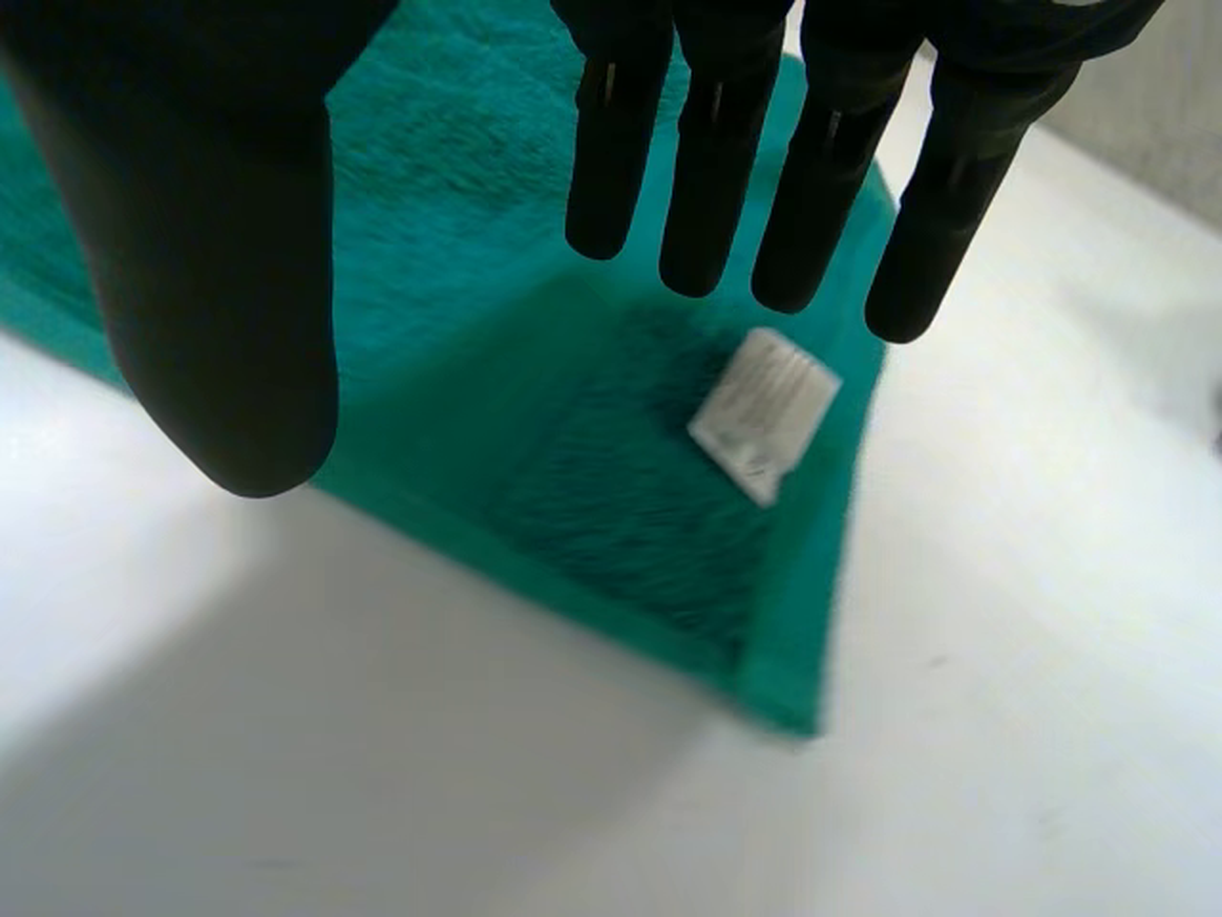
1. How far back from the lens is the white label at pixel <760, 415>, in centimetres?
Approx. 16.7 cm.
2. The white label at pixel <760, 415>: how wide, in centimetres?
Approx. 2.3 cm.
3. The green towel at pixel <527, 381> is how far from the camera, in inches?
Approx. 6.3 in.
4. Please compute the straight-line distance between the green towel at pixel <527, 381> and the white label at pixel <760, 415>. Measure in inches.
Approx. 2.0 in.
